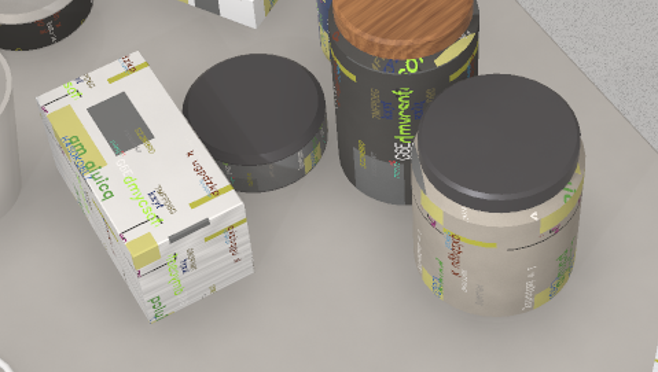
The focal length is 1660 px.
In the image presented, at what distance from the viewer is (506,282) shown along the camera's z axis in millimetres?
882

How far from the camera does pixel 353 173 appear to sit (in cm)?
95.7

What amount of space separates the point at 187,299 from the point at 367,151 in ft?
0.428

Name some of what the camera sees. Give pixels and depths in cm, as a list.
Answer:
- jar (396, 56): 85.8 cm
- can (260, 120): 96.4 cm

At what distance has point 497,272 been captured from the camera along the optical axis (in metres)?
0.875

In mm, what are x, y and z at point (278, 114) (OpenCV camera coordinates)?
(-30, -42, 965)

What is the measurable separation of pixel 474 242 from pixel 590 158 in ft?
0.495

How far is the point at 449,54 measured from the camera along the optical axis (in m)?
0.867

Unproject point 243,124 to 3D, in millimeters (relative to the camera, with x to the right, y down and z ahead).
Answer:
(-49, -36, 963)

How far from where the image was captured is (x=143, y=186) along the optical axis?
0.898m

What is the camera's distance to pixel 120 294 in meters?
0.938

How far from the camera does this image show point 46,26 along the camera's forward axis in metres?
1.035

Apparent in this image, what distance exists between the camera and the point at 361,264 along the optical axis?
3.091 ft
